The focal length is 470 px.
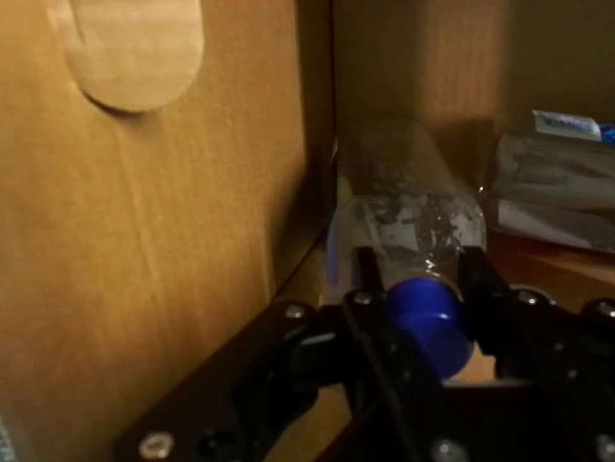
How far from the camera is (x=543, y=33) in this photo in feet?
0.817

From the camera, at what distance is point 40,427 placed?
0.303ft

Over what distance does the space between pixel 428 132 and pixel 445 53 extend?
5.0 centimetres

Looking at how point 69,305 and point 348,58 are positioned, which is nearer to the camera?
point 69,305

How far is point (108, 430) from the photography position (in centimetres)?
10.9

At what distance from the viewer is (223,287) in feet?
0.508

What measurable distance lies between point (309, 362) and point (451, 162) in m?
0.210

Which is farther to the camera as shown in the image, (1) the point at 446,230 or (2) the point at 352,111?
(2) the point at 352,111

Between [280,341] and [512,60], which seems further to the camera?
[512,60]

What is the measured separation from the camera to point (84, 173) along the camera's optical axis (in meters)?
0.095

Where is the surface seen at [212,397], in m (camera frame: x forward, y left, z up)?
(0.090, 0.018, -0.032)

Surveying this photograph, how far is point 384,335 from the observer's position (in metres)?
0.101

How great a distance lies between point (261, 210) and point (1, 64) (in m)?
0.109

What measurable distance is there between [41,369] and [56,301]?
1.3cm

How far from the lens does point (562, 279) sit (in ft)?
0.752

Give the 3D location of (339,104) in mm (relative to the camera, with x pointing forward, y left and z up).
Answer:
(296, -20, 80)

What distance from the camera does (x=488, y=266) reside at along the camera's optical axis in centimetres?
14.6

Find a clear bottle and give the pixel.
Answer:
(614, 189)
